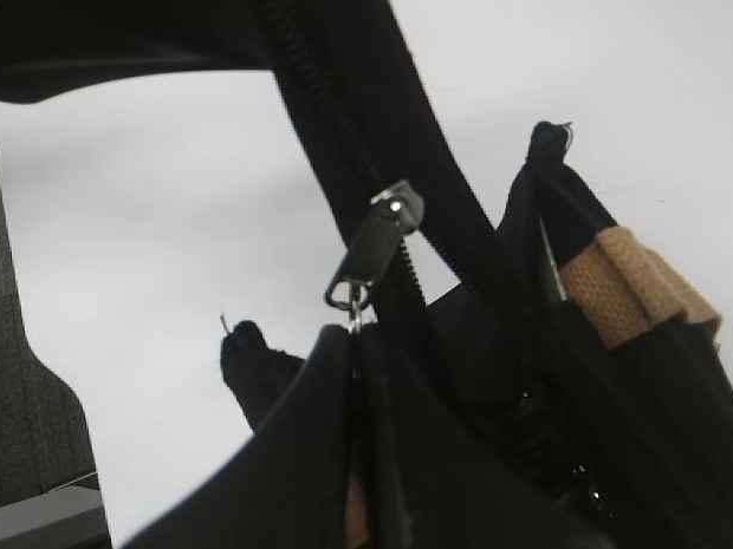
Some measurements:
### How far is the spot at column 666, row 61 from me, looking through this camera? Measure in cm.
From the viewpoint of this photo, the spot at column 666, row 61 is 39.2 cm away.

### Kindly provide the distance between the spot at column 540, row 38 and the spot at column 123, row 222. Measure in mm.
The actual distance between the spot at column 540, row 38 and the spot at column 123, row 222 is close to 315 mm.

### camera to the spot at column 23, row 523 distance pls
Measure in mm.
The z-distance from the camera to the spot at column 23, row 523 is 677 mm.

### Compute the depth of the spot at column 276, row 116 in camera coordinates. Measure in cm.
The spot at column 276, row 116 has a depth from the camera of 40.3 cm.

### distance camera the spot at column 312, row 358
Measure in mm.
The spot at column 312, row 358 has a depth from the camera of 102 mm.

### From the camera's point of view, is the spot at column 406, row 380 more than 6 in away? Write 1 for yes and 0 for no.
0

